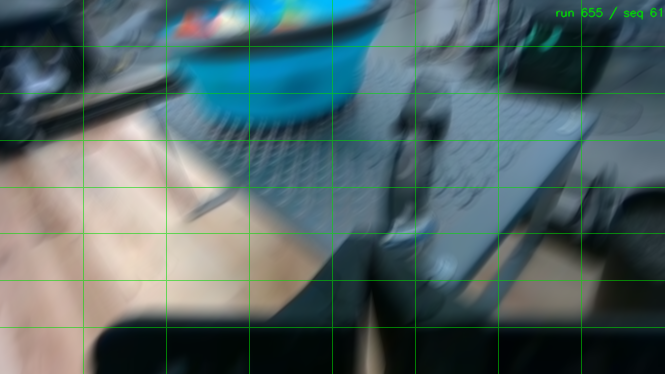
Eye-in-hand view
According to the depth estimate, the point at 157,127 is 30.1 cm from the camera.
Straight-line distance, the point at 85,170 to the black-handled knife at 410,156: 51.9 cm.
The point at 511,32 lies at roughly 277.7 cm from the camera.
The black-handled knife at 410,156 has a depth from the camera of 19.7 cm.
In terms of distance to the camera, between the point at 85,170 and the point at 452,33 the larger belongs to the point at 452,33.
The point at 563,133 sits 22.6 cm from the camera.
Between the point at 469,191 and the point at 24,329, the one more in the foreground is the point at 469,191.
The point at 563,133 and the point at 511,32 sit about 314.5 cm from each other.
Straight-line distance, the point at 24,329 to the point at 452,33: 406.8 cm.
